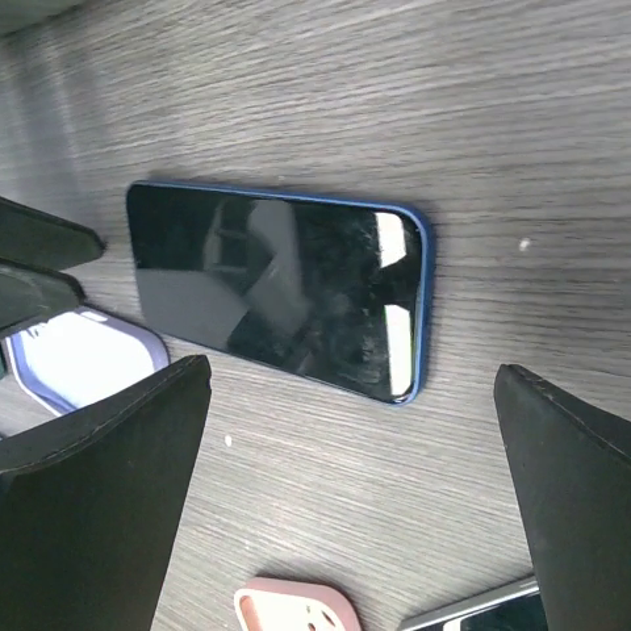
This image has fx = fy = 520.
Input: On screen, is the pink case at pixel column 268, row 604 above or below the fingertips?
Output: Below.
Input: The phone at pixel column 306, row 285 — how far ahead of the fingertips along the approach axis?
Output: 4.7 cm.
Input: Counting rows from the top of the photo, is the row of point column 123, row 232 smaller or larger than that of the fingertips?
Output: Smaller.
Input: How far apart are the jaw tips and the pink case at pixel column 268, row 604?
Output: 17.8 cm.
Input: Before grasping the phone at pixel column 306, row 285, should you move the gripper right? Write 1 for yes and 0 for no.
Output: 0
